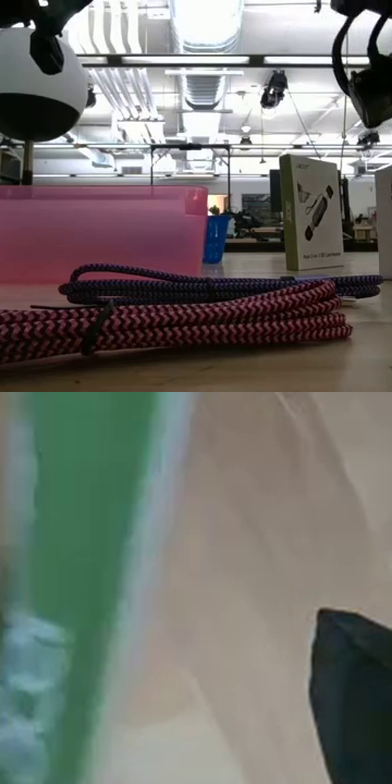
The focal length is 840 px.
Determine whether pixel column 157, row 561 is positioned at a distance of less than 13 cm from the camera. Return a boolean. Answer: False
In this picture, how far from the camera is pixel column 335, row 673 (centimeters)? Digits only. Answer: 10.5
Need depth of pixel column 289, row 759 from the camera. Answer in centimeters. Digits only. Answer: 18.6
Camera-wise, pixel column 346, row 727 or pixel column 359, row 457, which is closer? Answer: pixel column 346, row 727
Pixel column 224, row 450 is how far from the camera (centimeters)? Digits only. Answer: 15.7
Estimate, in the real 3D scene, the distance from pixel column 359, row 457 to pixel column 224, row 450. Answer in centimeters. Digits only. Answer: 2.4
